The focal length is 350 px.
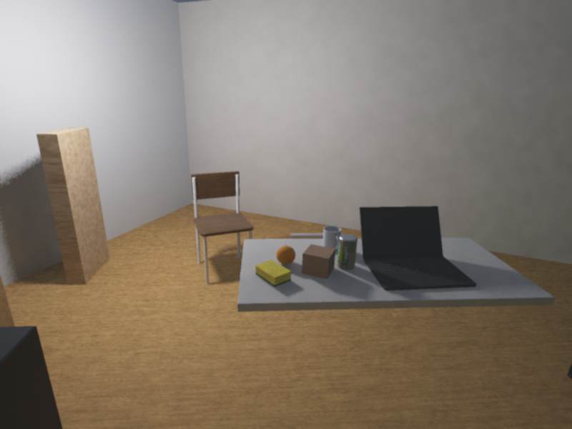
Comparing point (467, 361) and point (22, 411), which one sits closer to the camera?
point (22, 411)

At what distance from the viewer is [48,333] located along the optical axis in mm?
2264

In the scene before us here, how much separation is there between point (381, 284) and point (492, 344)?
5.294 feet

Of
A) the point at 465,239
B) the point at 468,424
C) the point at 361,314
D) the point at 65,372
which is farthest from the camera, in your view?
the point at 361,314

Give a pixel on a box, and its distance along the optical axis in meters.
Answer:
(318,261), 1.220 meters

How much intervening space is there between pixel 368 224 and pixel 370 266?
0.179 metres

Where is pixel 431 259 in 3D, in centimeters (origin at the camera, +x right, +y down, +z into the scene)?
(57.5, 17.7, 137.0)

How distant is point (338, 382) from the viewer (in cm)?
193.7

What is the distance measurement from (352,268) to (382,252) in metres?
0.164

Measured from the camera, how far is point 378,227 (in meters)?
1.392

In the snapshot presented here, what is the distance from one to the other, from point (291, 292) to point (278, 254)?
19.7cm

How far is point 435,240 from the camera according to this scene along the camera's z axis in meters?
1.411

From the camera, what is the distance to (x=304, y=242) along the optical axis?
153.0 cm

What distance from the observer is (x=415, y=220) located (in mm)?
1415

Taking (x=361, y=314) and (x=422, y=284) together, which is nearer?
(x=422, y=284)

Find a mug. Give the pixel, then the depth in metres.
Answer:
(332, 237), 1.419 metres

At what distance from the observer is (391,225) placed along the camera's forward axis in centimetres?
140.0

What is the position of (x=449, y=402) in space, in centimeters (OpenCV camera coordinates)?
(86.4, 99.2, 183.2)

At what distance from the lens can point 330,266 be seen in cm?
124.5

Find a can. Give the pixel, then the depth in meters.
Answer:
(347, 252), 1.265 meters

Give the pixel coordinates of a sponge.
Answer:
(273, 273)
